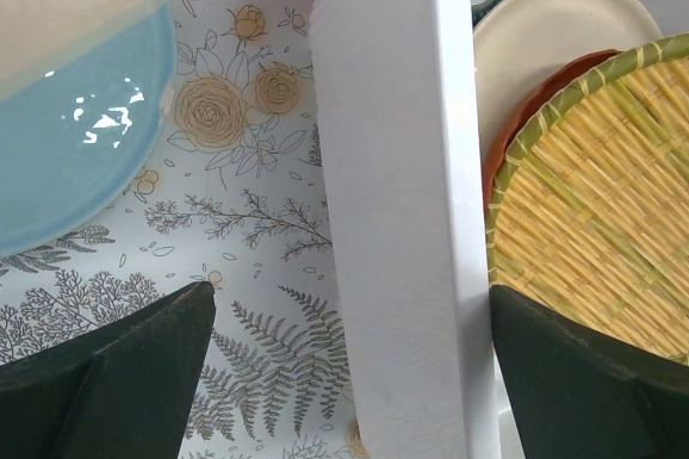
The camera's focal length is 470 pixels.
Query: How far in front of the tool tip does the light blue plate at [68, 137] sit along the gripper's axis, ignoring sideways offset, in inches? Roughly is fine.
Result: Approx. 4in.
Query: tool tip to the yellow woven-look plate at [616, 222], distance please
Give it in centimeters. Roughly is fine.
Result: 16cm.
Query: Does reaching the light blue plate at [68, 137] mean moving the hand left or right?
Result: I'm going with left.
